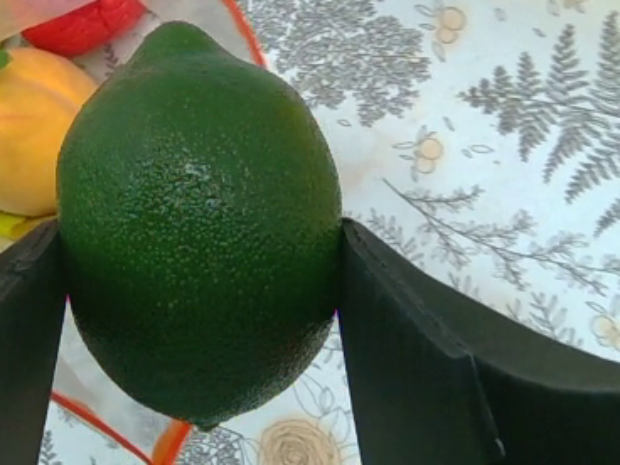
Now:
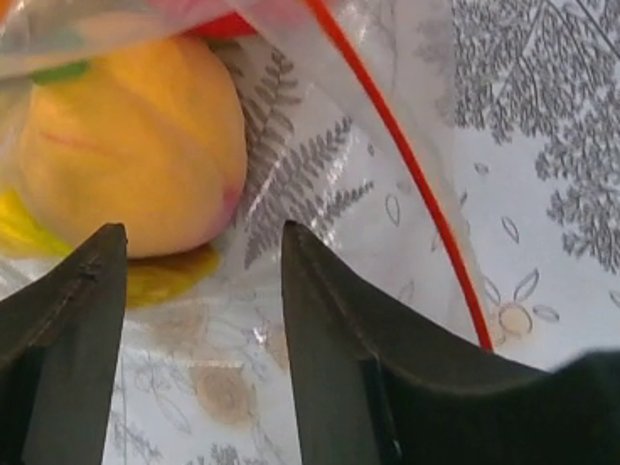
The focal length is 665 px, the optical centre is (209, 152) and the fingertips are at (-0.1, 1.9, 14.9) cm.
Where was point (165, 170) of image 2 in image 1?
[65, 123]
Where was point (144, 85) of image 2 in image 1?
[40, 79]
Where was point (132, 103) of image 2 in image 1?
[36, 88]
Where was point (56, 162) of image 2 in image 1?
out of view
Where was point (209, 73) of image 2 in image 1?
[72, 70]
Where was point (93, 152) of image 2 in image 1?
[21, 119]
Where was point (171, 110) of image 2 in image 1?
[60, 89]
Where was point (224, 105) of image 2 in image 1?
[90, 83]
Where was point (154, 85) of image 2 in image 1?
[46, 78]
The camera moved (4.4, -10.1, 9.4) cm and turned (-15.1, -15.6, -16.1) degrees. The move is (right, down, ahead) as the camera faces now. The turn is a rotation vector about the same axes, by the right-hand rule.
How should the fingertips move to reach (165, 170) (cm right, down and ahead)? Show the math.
In image 1: (65, 123)
Lens distortion: small
With the camera's turn undone = (65, 123) rotated by (15.1, 15.6, 16.1) degrees = (284, -70)
Parallax in y = -70 - 170 = -240 px
Pixels from centre = -70 - 152 = -222 px
Depth = (focal length * move down - pixels from centre * move ahead) / parallax = (665 * (-10.1) - (-222) * 9.4) / (-240) = (-6716.5 - (-2086.8)) / (-240) = -4629.7 / (-240) = 19.3 cm
Right of the camera = (x - centre x) * depth / focal length = (165 - 209) * 19.3 / 665 = -1.3 cm
Down from the camera = (y - centre y) * depth / focal length = (170 - 152) * 19.3 / 665 = 0.5 cm
From the fingertips = (right, down, depth) - fingertips = (-1.3, 0.5, 19.3) - (-0.1, 1.9, 14.9) = (-1.2, -1.4, 4.4) cm
Between the fingers? no
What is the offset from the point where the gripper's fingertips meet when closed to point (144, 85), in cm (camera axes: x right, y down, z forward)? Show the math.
In image 1: (40, 79)
Lens distortion: small
With the camera's turn undone = (40, 79) rotated by (15.1, 15.6, 16.1) degrees = (271, -124)
Parallax in y = -124 - 85 = -209 px
Pixels from centre = -124 - 152 = -276 px
Depth = (focal length * move down - pixels from centre * move ahead) / parallax = (665 * (-10.1) - (-276) * 9.4) / (-209) = (-6716.5 - (-2594.4)) / (-209) = -4122.1 / (-209) = 19.7 cm
Right of the camera = (x - centre x) * depth / focal length = (144 - 209) * 19.7 / 665 = -1.9 cm
Down from the camera = (y - centre y) * depth / focal length = (85 - 152) * 19.7 / 665 = -2.0 cm
From the fingertips = (right, down, depth) - fingertips = (-1.9, -2.0, 19.7) - (-0.1, 1.9, 14.9) = (-1.8, -3.9, 4.8) cm
Between the fingers? no
